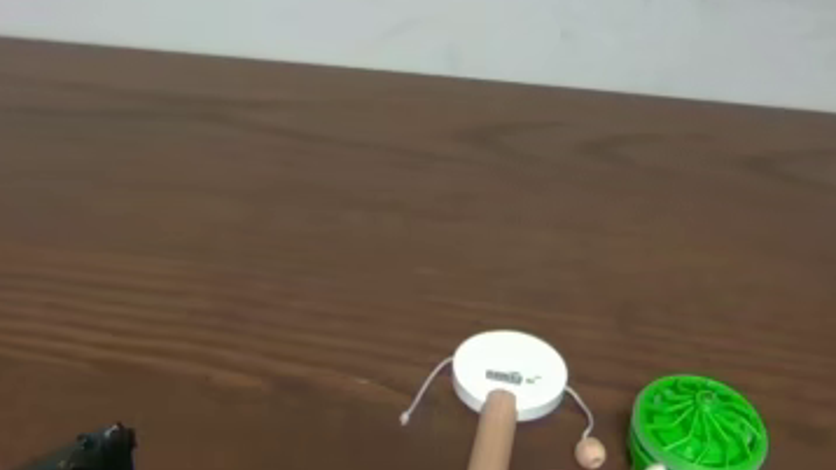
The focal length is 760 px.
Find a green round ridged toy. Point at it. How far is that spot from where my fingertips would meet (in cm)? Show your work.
Where the fingertips would meet: pixel (484, 469), depth ≈ 9.5 cm
Green round ridged toy: pixel (697, 424), depth ≈ 29.0 cm
Ahead = object depth - fingertip depth = 29.0 - 9.5 = 19.5 cm
Right of the fingertips ≈ 8.0 cm
Down from the fingertips ≈ 5.2 cm
Distance = sqrt(ahead^2 + right^2 + down^2) = sqrt(19.5^2 + 8.0^2 + 5.2^2) = 21.7 cm
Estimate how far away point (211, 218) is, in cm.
42.9
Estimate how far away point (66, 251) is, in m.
0.395
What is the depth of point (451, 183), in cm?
47.9
